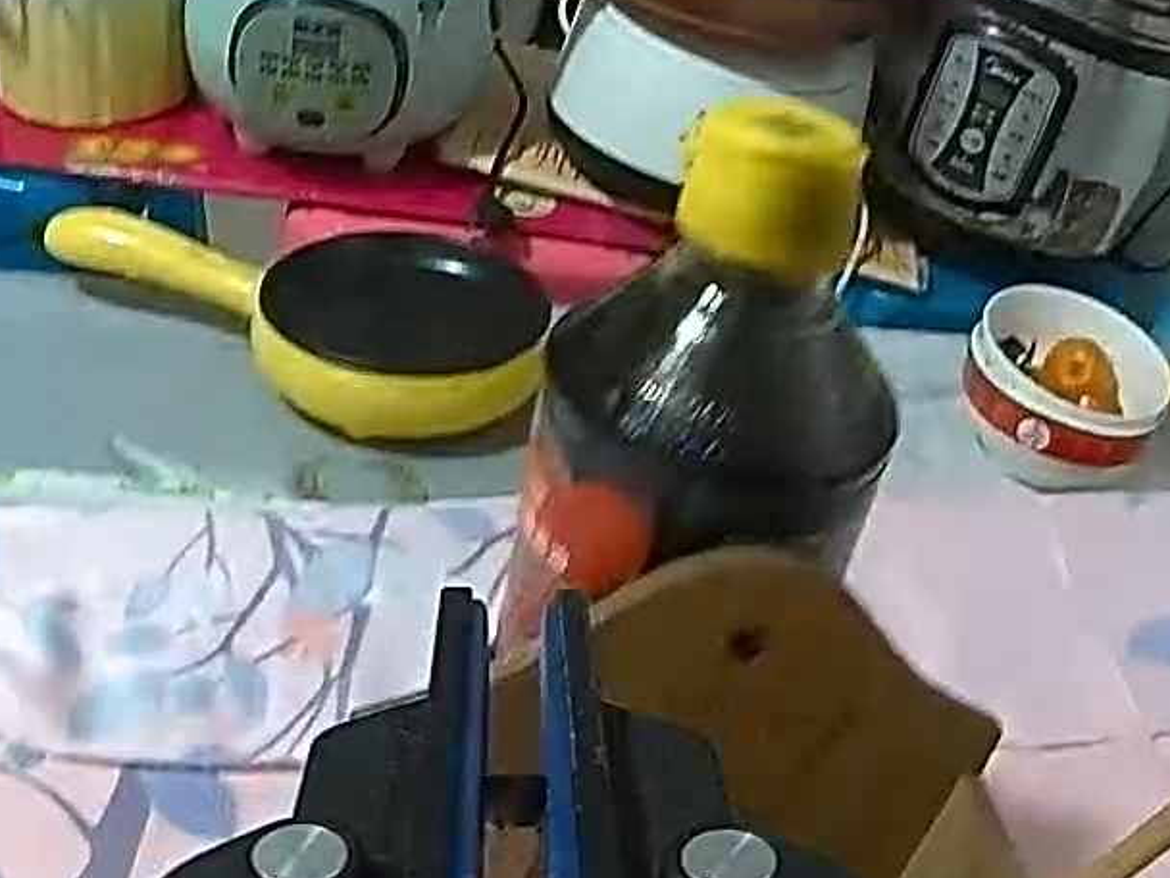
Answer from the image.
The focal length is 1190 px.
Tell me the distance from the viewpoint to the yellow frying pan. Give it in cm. 57.5 centimetres
